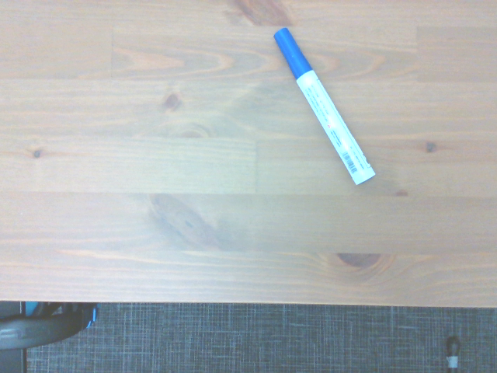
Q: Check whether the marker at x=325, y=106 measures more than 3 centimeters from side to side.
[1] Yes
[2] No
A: [2] No
